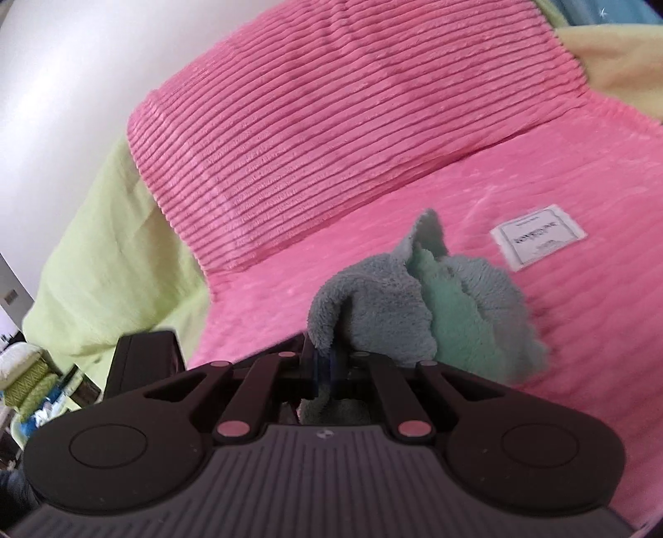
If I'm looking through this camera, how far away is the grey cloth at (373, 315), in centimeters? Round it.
Depth: 11 cm.

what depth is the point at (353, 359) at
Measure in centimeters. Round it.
Looks like 10 cm.

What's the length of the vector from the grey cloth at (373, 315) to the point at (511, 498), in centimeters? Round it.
About 8 cm.

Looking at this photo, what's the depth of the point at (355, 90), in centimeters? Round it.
About 45 cm.

